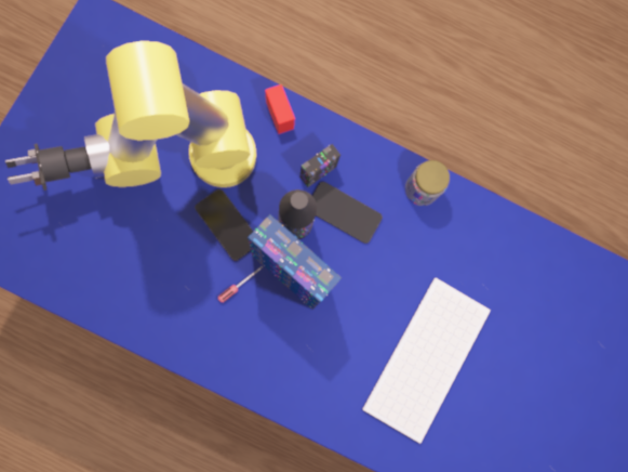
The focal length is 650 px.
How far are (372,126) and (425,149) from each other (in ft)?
0.608

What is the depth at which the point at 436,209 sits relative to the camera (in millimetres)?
1352

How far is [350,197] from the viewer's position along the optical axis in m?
1.337

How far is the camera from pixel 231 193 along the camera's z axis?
1.331m

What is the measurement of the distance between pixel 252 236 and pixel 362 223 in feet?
1.001

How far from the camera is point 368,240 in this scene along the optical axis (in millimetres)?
1323

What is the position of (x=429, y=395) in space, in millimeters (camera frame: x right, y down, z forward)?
(229, 316, 1267)

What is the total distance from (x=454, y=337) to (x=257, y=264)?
422 mm

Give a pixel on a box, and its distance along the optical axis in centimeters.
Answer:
(280,109), 130.4 centimeters

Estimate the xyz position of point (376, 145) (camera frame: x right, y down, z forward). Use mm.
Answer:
(133, -190, 1368)

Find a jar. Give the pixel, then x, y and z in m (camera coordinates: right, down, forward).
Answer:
[427, 183], at (0.220, -0.102, 1.251)

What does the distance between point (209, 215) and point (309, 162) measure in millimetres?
232

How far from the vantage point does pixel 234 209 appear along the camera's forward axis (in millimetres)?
1317

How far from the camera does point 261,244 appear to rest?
3.616 ft

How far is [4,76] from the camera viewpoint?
79.47 inches

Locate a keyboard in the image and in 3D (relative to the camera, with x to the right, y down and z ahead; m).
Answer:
(426, 361), at (0.224, 0.249, 1.279)

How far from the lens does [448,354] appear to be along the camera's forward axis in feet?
4.222

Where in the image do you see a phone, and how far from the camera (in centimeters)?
(346, 212), 133.1 centimeters
